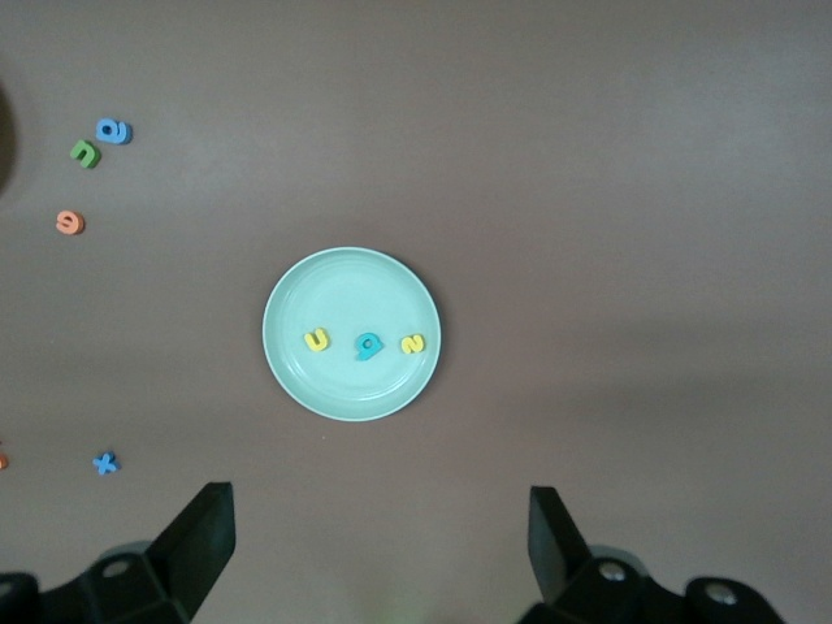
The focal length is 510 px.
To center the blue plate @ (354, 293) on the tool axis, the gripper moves 59 millimetres left and 36 millimetres up.
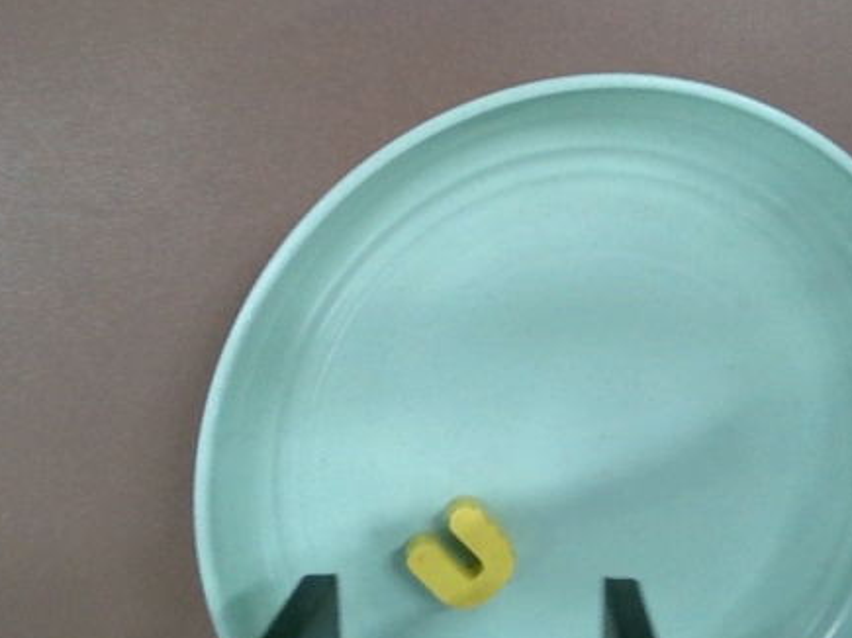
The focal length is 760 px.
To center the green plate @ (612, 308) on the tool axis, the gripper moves 34 millimetres right and 64 millimetres up.
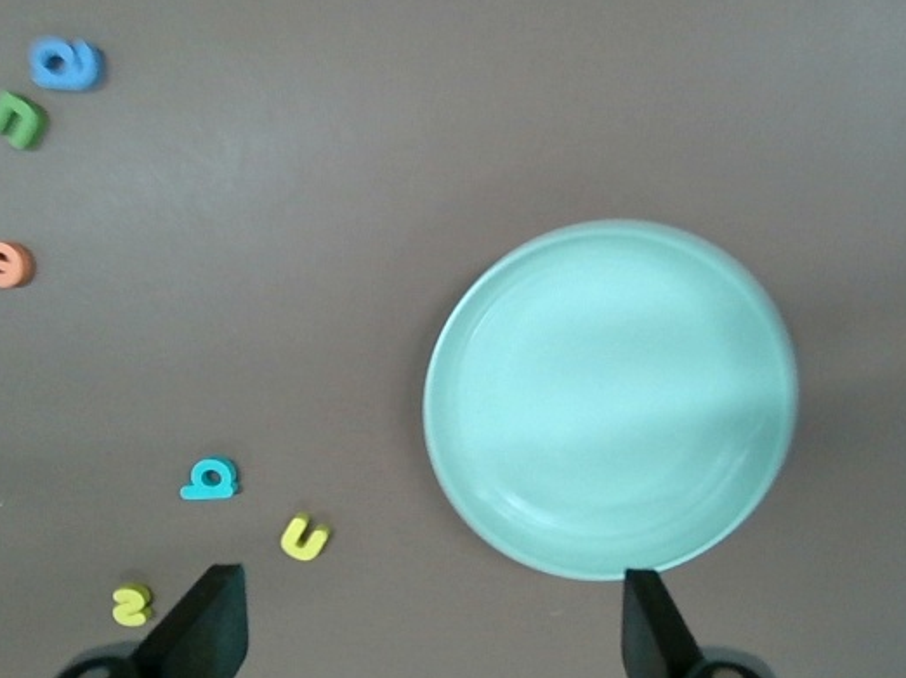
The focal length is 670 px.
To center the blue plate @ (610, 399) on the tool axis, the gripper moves 84 millimetres right and 2 millimetres up.
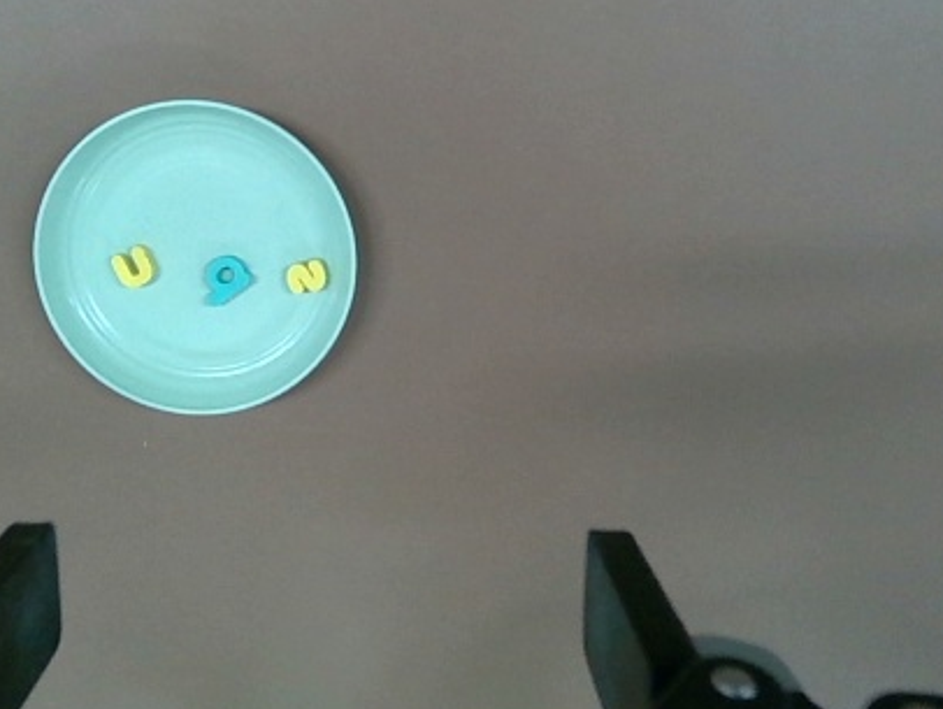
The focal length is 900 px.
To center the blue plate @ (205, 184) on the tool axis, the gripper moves 100 millimetres left and 36 millimetres up.
